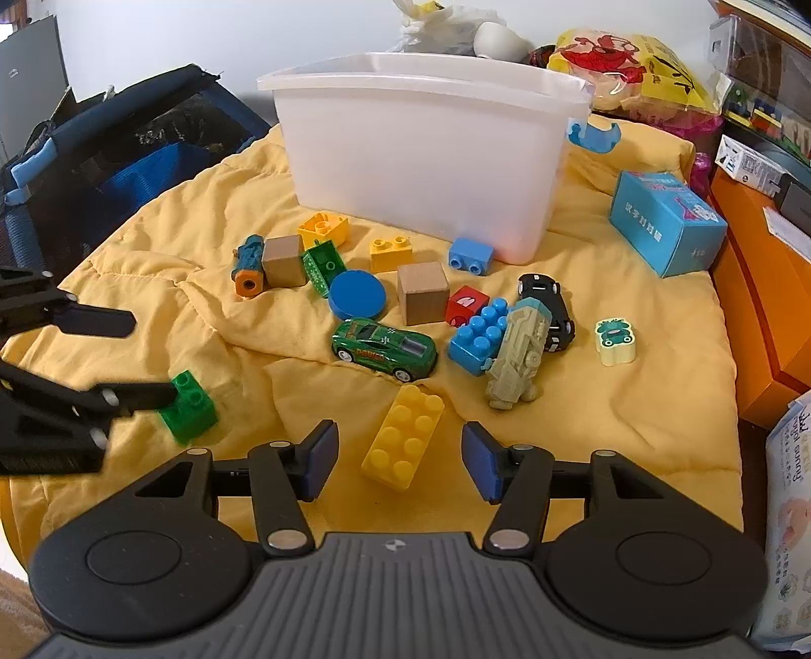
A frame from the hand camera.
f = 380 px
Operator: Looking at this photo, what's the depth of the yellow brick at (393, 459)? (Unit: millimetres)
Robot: 176 mm
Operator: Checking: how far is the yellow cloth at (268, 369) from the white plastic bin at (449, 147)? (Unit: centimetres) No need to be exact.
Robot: 19 cm
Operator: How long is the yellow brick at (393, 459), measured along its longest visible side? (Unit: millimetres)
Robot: 49 mm
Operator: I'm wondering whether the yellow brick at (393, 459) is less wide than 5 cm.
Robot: Yep
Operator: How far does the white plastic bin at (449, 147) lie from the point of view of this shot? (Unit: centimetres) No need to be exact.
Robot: 24 cm
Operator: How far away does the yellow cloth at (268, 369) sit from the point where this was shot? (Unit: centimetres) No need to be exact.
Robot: 22 cm
